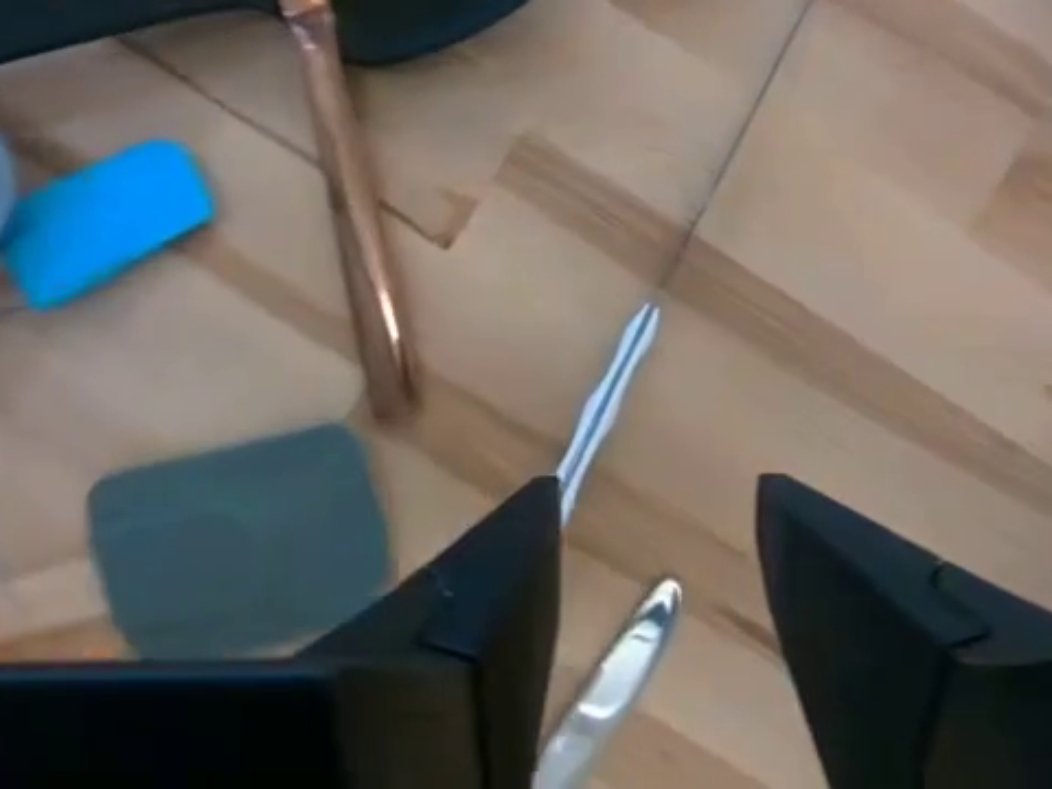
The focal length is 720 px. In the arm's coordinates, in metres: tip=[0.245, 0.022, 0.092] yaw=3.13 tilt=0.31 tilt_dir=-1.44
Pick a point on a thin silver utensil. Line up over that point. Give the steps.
Thin silver utensil: at (605, 417)
Where the gripper would land: (657, 435)
Gap right in the picture ≈ -0.015 m
Gap up in the picture ≈ 0.005 m
Picture right, in the arm's axes = (cos(yaw), sin(yaw)) = (cos(3.13), sin(3.13)) = (-1.000, 0.012)
Picture up, in the arm's axes = (-sin(yaw), cos(yaw)) = (-0.012, -1.000)
Move = gap right × picture right + gap up × picture up = -0.015 × (-1.000, 0.012) + 0.005 × (-0.012, -1.000) = (0.015, -0.005) m
New position = tip + move = (0.245, 0.022) + (0.015, -0.005) = (0.260, 0.017) m
Distance to move = √(0.015² + (-0.005)²) = 0.016 m
Lined up before the move (within 0.02 m)? 0.016 < 0.02, so yes
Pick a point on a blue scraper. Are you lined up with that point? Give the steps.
Blue scraper: at (106, 220)
Where the gripper would land: (657, 435)
Gap right in the picture ≈ -0.162 m
Gap up in the picture ≈ 0.062 m
Picture right, in the arm's axes = (cos(yaw), sin(yaw)) = (cos(3.13), sin(3.13)) = (-1.000, 0.012)
Picture up, in the arm's axes = (-sin(yaw), cos(yaw)) = (-0.012, -1.000)
Move = gap right × picture right + gap up × picture up = -0.162 × (-1.000, 0.012) + 0.062 × (-0.012, -1.000) = (0.161, -0.064) m
New position = tip + move = (0.245, 0.022) + (0.161, -0.064) = (0.406, -0.042) m
Distance to move = √(0.161² + (-0.064)²) = 0.173 m
Lined up (within 0.02 m)? 0.173 ≥ 0.02, so no
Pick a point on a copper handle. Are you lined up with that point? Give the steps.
Copper handle: at (347, 242)
Where the gripper would land: (657, 435)
Gap right in the picture ≈ -0.092 m
Gap up in the picture ≈ 0.057 m
Picture right, in the arm's axes = (cos(yaw), sin(yaw)) = (cos(3.13), sin(3.13)) = (-1.000, 0.012)
Picture up, in the arm's axes = (-sin(yaw), cos(yaw)) = (-0.012, -1.000)
Move = gap right × picture right + gap up × picture up = -0.092 × (-1.000, 0.012) + 0.057 × (-0.012, -1.000) = (0.091, -0.058) m
New position = tip + move = (0.245, 0.022) + (0.091, -0.058) = (0.336, -0.036) m
Distance to move = √(0.091² + (-0.058)²) = 0.108 m
Lined up (within 0.02 m)? 0.108 ≥ 0.02, so no
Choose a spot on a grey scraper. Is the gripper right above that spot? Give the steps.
Grey scraper: at (237, 538)
Where the gripper would land: (657, 435)
Gap right in the picture ≈ -0.123 m
Gap up in the picture ≈ -0.029 m
Picture right, in the arm's axes = (cos(yaw), sin(yaw)) = (cos(3.13), sin(3.13)) = (-1.000, 0.012)
Picture up, in the arm's axes = (-sin(yaw), cos(yaw)) = (-0.012, -1.000)
Move = gap right × picture right + gap up × picture up = -0.123 × (-1.000, 0.012) + (-0.029) × (-0.012, -1.000) = (0.123, 0.028) m
New position = tip + move = (0.245, 0.022) + (0.123, 0.028) = (0.368, 0.050) m
Distance to move = √(0.123² + 0.028²) = 0.126 m
Lined up (within 0.02 m)? 0.126 ≥ 0.02, so no
